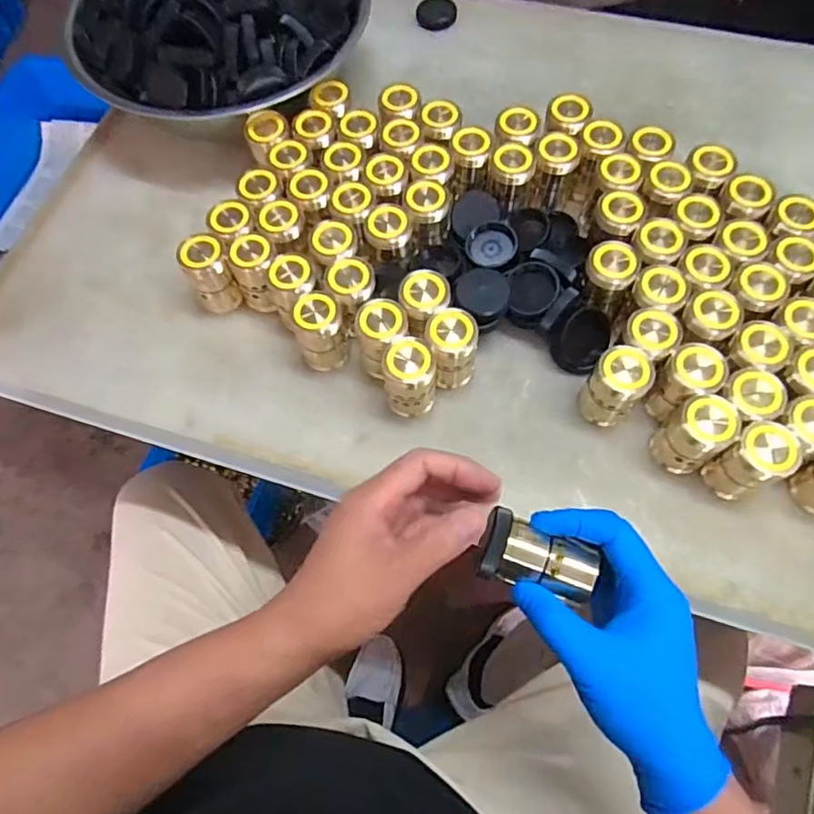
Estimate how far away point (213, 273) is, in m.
0.47
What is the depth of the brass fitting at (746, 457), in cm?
40.0
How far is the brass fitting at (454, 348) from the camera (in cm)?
44.5
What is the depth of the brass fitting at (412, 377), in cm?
43.5
